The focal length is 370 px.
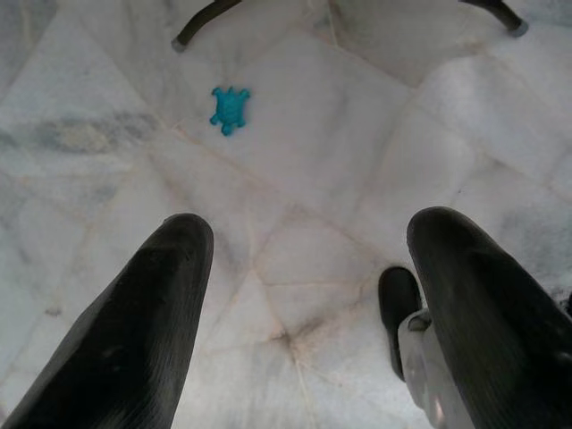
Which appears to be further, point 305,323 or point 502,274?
point 305,323

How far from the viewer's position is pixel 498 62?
25.84 inches

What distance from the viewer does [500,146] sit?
64.3 cm

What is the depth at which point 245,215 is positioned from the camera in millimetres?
673

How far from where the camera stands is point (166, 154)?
2.284 ft

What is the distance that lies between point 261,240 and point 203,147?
210 mm

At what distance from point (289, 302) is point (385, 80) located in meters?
0.444

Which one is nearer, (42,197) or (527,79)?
(527,79)

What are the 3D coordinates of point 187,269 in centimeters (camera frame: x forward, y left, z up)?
(7.6, 2.2, -1.2)

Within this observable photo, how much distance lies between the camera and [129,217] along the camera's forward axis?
69.7cm

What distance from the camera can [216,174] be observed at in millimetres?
683

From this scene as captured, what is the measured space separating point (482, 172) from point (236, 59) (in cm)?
50.0

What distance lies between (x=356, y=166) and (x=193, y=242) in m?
0.600

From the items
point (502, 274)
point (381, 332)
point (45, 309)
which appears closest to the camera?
point (502, 274)

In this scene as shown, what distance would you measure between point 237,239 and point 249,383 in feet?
0.859

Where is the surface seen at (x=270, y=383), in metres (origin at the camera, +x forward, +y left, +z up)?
(0.651, 0.036, -0.307)

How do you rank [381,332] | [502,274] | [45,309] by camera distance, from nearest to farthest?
[502,274], [381,332], [45,309]

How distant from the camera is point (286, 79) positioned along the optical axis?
0.686 m

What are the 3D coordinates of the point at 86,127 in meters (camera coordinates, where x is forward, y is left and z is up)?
(0.720, 0.408, 0.173)

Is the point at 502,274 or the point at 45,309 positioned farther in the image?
the point at 45,309

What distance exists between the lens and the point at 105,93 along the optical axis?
0.720 m

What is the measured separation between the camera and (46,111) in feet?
2.405

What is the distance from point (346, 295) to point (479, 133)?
1.231ft
